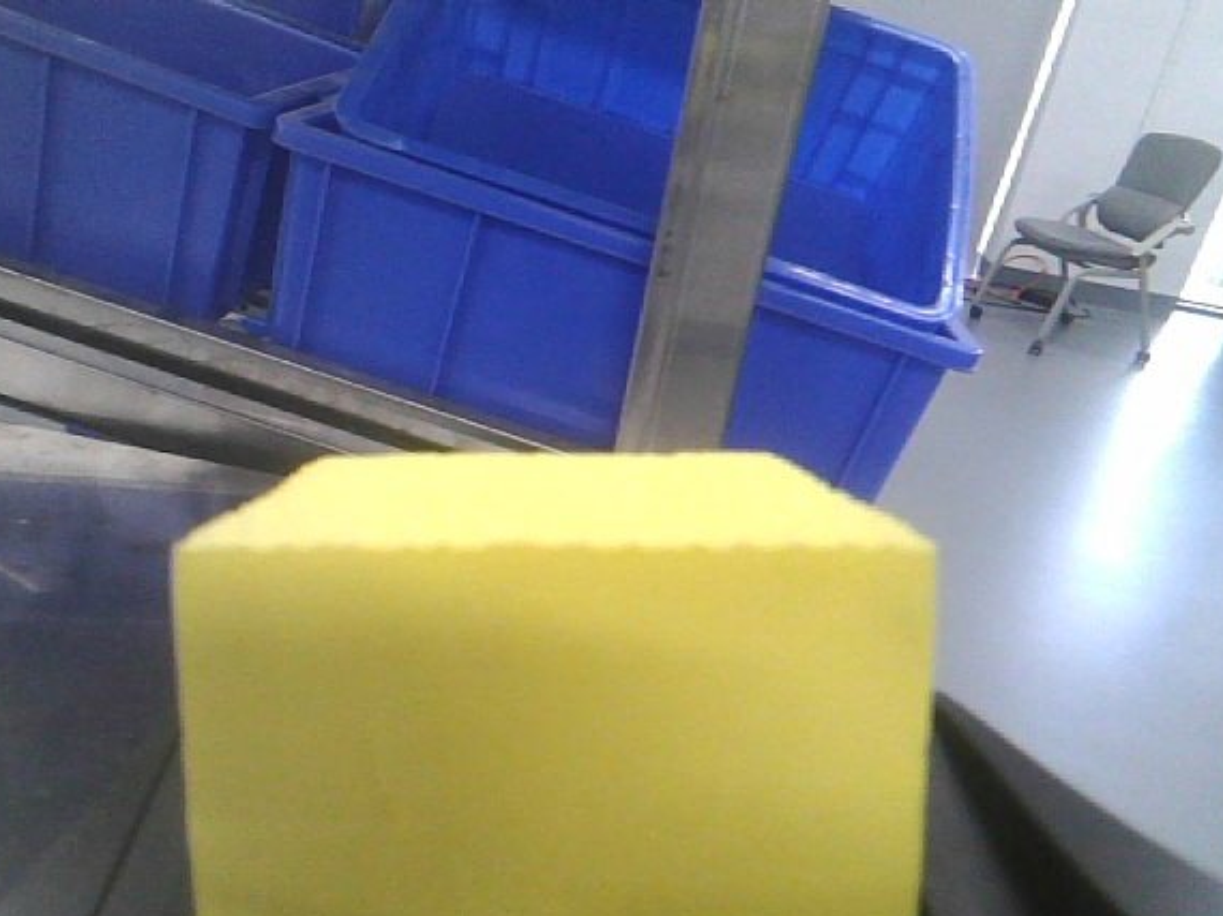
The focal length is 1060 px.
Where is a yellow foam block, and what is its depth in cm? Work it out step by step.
Pixel: (558, 751)
Edge pixels: (183, 741), (927, 741)
Size in pixels = 927 - 183 = 744 px
True size ≈ 5.6 cm
Depth = focal length · true size / size in pixels = 1060 · 5.6 / 744 = 8.0 cm
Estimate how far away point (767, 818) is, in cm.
8.0
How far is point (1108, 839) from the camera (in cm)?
8.3
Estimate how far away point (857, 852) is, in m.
0.081
